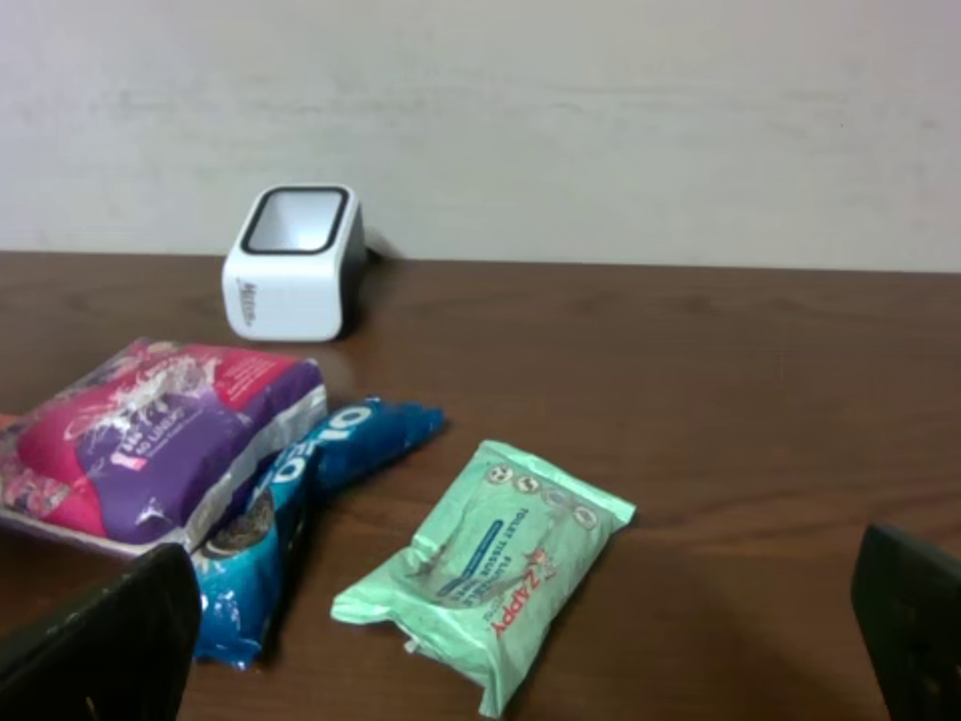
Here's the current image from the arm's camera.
- What's the forward offset of the green pack from the fingertips along the tool axis?
- About 12cm.
- Gripper needs to go left or right to reach the green pack?
- Left.
